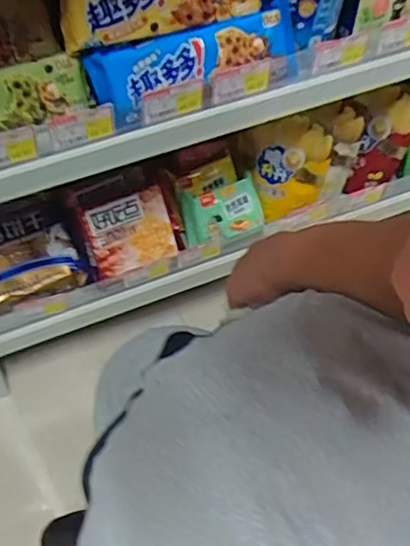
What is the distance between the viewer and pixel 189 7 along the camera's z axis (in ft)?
2.119

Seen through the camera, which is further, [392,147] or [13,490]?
[392,147]

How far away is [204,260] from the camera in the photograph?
88.9 centimetres

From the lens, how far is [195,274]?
0.896 m

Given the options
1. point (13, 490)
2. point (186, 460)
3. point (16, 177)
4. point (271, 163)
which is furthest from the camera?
point (271, 163)

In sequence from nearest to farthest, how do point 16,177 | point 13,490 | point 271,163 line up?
point 16,177 < point 13,490 < point 271,163

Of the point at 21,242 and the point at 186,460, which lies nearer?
the point at 186,460

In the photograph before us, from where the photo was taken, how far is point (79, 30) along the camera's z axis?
2.051 ft

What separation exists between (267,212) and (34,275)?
1.208 feet

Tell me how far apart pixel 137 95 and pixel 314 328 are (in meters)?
0.449

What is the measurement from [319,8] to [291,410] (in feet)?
1.817

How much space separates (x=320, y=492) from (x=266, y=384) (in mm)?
53

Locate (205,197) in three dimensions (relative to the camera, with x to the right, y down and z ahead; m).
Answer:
(-0.002, -0.107, 0.867)

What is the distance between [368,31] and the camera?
2.413 ft

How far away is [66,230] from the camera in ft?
2.729

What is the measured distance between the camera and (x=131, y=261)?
2.770ft

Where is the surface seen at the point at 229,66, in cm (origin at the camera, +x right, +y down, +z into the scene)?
(2.4, -22.1, 67.1)

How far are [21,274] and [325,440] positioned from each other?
638mm

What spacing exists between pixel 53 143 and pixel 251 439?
0.481m

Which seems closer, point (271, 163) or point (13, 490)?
point (13, 490)

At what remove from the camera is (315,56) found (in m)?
0.712

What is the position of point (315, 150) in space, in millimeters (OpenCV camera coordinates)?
(153, -168, 863)

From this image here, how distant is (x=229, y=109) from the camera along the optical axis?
0.692 meters
